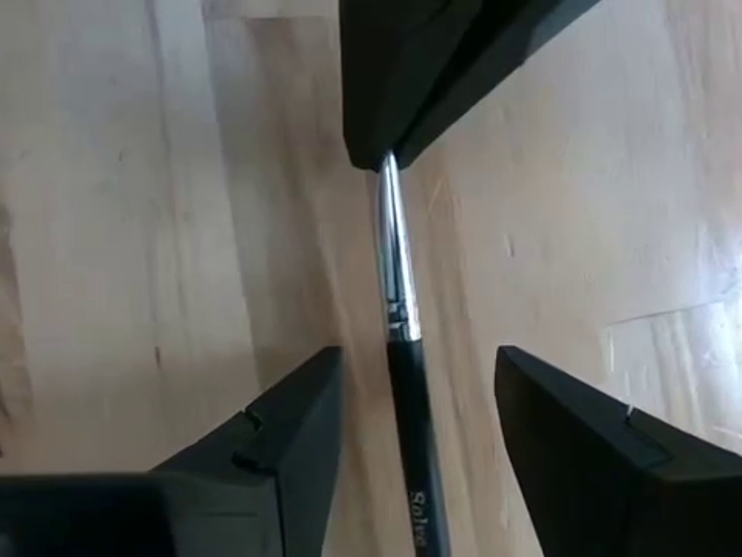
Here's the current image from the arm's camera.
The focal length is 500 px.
### Which gripper-frame move puts the fingers right at the dark handle at (408, 449)? Tell me briefly.
0.4 centimetres left, 1.6 centimetres down and 0.9 centimetres back to get there.

